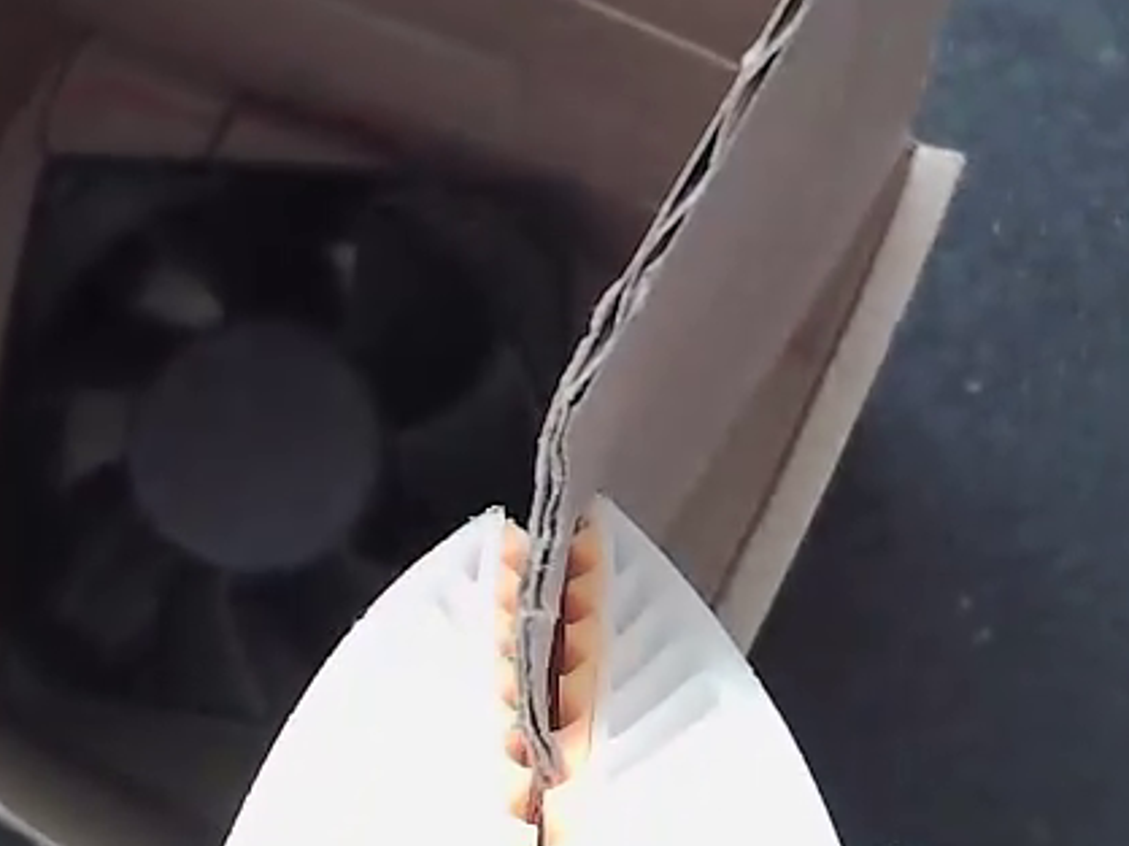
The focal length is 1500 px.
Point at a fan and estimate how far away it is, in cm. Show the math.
Pixel: (252, 444)
Endpoints: (224, 717), (315, 170)
Size in pixels = √((315 - 224)² + (717 - 170)²) = 555 px
True size ≈ 10.3 cm
Depth = focal length · true size / size in pixels = 1500 · 10.3 / 555 = 27.8 cm
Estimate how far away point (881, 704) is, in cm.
24.7
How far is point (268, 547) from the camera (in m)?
0.257
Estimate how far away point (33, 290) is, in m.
0.275
